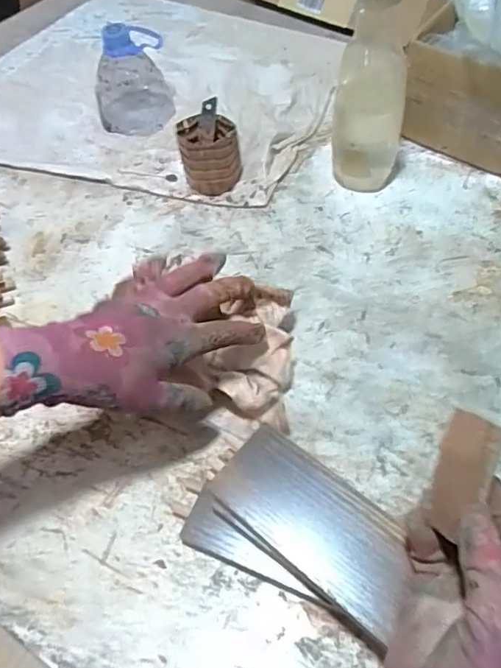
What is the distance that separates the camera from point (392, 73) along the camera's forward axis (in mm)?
532

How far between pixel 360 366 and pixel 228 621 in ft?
0.744

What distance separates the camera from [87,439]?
1.553 ft

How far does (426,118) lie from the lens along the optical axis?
617 millimetres

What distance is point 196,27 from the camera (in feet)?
2.927

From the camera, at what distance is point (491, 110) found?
1.817 feet

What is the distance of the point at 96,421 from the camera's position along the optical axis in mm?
481

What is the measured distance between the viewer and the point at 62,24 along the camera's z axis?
940 millimetres

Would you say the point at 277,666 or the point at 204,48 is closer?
the point at 277,666

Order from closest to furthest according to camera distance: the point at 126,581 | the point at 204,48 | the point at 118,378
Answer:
the point at 118,378 < the point at 126,581 < the point at 204,48

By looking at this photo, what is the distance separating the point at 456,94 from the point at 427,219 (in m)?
0.141

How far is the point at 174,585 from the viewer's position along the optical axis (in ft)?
1.319

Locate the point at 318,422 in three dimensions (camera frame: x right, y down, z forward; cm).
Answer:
(5.9, 7.4, 46.3)

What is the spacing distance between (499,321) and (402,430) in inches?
6.05

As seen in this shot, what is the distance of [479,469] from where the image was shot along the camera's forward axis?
0.977 feet

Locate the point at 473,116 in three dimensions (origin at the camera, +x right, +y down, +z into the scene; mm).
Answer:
(251, -244, 575)

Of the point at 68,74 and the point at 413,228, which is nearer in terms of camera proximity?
the point at 413,228

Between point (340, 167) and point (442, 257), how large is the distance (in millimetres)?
157

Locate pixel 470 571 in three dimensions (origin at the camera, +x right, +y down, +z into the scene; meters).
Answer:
(0.112, 0.119, 0.277)

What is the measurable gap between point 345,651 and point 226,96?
26.06 inches

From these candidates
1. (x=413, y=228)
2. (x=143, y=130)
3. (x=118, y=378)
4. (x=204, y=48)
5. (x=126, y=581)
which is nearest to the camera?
(x=118, y=378)

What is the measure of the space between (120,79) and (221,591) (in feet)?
2.144
